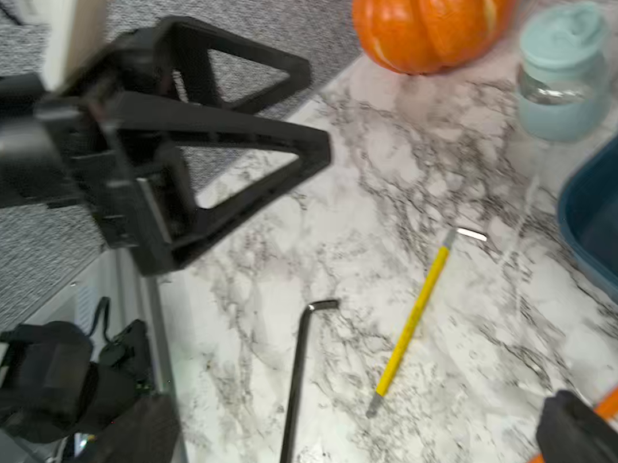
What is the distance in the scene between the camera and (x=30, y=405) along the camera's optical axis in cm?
39.9

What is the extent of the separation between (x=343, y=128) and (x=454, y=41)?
0.653 ft

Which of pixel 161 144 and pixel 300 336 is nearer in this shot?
pixel 161 144

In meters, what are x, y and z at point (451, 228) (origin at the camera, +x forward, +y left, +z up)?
(0.391, -0.151, 0.004)

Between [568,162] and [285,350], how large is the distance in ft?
1.14

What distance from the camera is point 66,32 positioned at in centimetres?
15.1

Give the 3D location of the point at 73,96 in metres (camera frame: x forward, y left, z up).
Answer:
(0.156, 0.087, 0.048)

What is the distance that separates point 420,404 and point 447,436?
31mm

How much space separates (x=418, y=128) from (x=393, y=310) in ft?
0.77

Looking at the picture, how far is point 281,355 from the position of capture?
16.95 inches

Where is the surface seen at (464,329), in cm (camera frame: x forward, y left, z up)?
(33.6, -14.0, -8.1)

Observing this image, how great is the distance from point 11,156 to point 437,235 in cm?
34.0

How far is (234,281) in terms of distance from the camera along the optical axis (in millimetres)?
527

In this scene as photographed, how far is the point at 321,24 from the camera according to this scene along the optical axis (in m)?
0.61

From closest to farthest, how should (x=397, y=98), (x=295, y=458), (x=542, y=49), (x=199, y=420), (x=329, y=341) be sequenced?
(x=542, y=49), (x=295, y=458), (x=329, y=341), (x=199, y=420), (x=397, y=98)

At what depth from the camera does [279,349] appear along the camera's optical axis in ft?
1.43

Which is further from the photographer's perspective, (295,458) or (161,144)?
(295,458)

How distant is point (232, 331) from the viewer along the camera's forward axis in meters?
0.48

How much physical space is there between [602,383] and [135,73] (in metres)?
0.35

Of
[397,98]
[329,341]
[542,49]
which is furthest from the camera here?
[397,98]

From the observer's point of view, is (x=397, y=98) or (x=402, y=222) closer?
(x=402, y=222)

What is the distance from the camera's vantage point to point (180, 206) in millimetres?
162

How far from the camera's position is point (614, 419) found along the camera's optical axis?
25.1 centimetres
